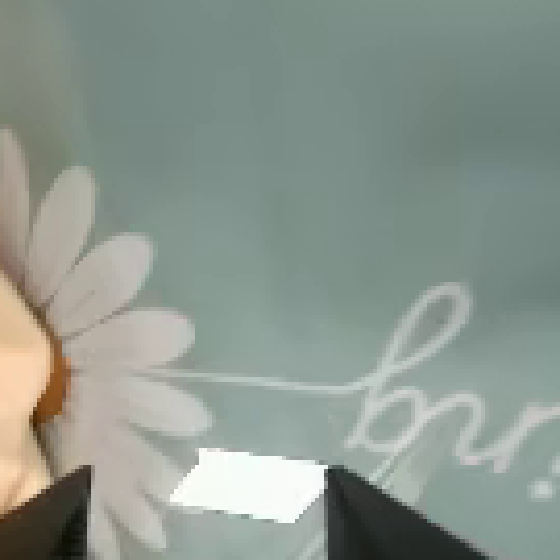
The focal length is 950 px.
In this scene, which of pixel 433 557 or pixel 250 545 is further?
pixel 250 545

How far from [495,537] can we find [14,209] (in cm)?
13.6

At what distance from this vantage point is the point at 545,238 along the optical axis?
0.171 m

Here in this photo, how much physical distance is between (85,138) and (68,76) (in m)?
0.014

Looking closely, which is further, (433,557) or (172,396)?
(172,396)

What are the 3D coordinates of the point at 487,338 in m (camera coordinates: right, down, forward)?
(0.039, 0.011, 0.183)

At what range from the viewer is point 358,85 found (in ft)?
0.581

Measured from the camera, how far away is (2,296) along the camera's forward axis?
23.4cm

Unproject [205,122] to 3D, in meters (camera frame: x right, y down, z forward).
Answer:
(-0.015, -0.033, 0.197)

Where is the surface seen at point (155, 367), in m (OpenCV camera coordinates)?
(-0.030, 0.021, 0.230)

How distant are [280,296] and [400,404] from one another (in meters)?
0.034

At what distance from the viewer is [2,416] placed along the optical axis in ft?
0.805

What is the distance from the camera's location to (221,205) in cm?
20.3

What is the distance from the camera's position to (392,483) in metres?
0.207

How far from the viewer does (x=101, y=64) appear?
204mm

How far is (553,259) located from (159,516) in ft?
0.425

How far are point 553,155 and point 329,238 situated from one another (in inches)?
1.85

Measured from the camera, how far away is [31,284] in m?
0.241

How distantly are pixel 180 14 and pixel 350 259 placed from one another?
5.9 centimetres

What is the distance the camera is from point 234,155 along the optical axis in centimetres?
19.6
